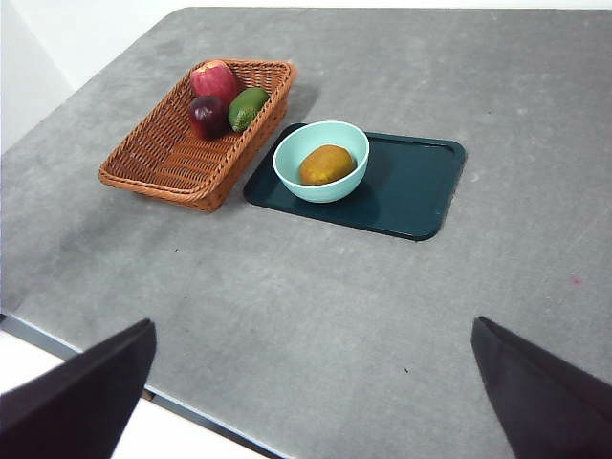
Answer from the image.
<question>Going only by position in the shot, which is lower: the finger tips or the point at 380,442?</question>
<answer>the point at 380,442</answer>
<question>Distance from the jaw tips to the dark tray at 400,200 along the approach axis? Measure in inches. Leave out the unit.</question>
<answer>15.8</answer>
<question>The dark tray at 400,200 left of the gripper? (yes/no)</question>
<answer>no</answer>
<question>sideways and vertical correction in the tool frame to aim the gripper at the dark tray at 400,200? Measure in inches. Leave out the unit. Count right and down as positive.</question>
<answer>[4.2, 3.4]</answer>
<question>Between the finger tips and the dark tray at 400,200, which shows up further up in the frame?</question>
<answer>the dark tray at 400,200</answer>
